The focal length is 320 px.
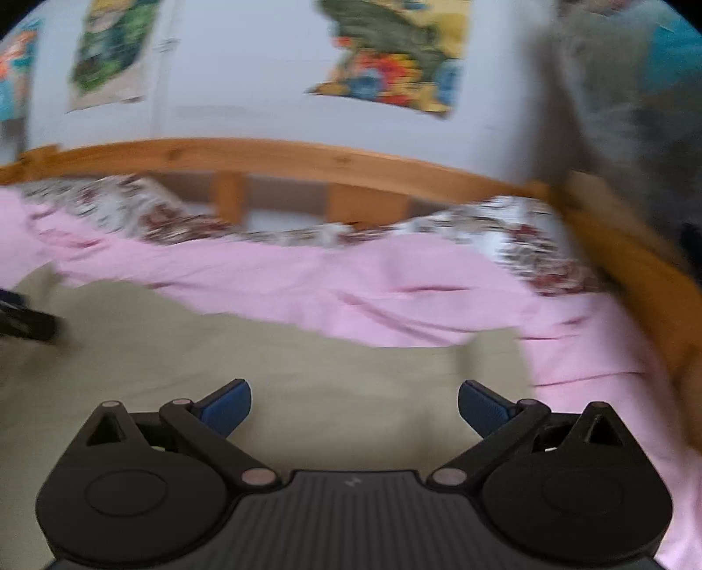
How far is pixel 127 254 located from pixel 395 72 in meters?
0.51

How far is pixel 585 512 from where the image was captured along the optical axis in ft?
0.12

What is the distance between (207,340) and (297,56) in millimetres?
496

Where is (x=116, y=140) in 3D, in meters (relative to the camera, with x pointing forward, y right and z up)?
(0.497, -0.505, 0.344)

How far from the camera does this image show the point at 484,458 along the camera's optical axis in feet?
0.20

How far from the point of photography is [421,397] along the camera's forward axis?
0.670 ft

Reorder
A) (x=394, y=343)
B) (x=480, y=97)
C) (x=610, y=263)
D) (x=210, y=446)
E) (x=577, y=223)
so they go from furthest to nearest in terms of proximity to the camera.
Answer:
(x=480, y=97)
(x=577, y=223)
(x=610, y=263)
(x=394, y=343)
(x=210, y=446)

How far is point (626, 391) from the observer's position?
205 millimetres

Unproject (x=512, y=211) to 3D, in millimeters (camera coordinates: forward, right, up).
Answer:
(351, 191, 109)

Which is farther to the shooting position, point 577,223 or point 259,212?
point 259,212

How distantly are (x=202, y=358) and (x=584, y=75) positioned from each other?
0.48 meters

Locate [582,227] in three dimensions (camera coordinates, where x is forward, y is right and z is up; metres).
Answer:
(0.388, 0.337, 0.111)

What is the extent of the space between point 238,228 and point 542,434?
51.4 centimetres

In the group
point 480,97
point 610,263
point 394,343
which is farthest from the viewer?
point 480,97

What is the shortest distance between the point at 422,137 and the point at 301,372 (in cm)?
45.2

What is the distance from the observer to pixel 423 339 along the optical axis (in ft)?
0.92

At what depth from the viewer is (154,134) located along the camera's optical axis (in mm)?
499

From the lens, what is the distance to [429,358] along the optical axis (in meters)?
0.23

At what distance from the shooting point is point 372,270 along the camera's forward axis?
0.36 metres

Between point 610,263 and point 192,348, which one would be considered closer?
point 192,348

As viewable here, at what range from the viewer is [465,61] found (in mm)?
421

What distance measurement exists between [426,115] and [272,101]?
0.26m

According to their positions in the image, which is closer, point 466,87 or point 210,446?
point 210,446
